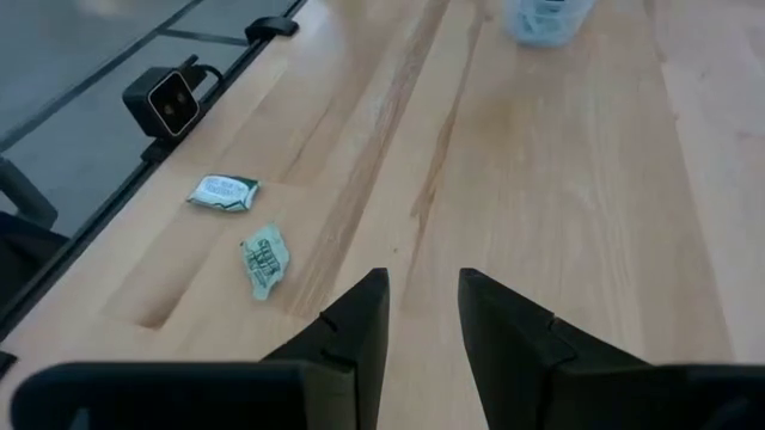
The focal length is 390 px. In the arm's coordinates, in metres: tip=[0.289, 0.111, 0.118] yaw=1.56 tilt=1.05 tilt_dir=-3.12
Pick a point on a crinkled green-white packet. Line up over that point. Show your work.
Crinkled green-white packet: at (264, 250)
Going straight down, the gripper lands at: (416, 403)
Gap right in the image ≈ -0.098 m
Gap up in the image ≈ 0.093 m
Image right, in the arm's axes = (cos(yaw), sin(yaw)) = (cos(1.56), sin(1.56)) = (0.011, 1.000)
Image up, in the arm's axes = (-sin(yaw), cos(yaw)) = (-1.000, 0.011)
Move = gap right · image right + gap up · image up = -0.098 · (0.011, 1.000) + 0.093 · (-1.000, 0.011) = (-0.094, -0.097) m
New position = tip + move = (0.289, 0.111) + (-0.094, -0.097) = (0.195, 0.014) m
Distance to move = √((-0.094)² + (-0.097)²) = 0.135 m
Already lined up (within 0.02 m)? 0.135 ≥ 0.02, so no
